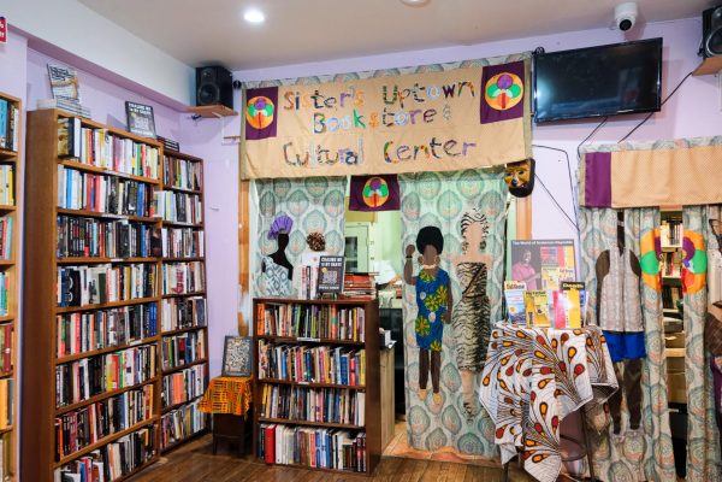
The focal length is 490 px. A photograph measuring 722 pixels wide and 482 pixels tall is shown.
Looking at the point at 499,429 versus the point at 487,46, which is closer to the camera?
the point at 499,429

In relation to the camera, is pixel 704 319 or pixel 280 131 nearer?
pixel 704 319

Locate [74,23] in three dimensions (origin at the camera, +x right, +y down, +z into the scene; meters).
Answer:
(-1.72, -1.30, 2.95)

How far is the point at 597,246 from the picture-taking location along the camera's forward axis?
10.6ft

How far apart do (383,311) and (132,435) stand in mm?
2174

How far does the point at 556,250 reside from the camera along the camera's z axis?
3.27 m

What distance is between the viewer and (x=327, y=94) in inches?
148

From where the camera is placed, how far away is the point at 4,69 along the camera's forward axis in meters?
2.58

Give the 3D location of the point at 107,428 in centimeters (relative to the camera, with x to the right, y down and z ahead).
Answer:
(-156, 115, 303)

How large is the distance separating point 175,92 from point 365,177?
5.32ft

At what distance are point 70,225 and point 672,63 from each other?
12.7 feet

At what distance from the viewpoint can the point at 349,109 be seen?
3.70m

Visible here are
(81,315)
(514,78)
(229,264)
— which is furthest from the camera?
(229,264)

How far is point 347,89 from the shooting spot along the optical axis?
146 inches

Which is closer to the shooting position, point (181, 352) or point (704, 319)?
point (704, 319)

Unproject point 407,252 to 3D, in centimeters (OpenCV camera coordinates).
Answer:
(34, 8, 363)

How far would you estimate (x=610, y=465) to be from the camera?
3162 millimetres

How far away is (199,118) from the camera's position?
4.14m

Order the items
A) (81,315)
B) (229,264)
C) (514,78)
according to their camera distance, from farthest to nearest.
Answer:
(229,264), (514,78), (81,315)

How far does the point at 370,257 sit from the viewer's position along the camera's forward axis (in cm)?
569

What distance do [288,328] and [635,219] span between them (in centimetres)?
243

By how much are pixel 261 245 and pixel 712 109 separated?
3.27 m

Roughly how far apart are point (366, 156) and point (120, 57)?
1791mm
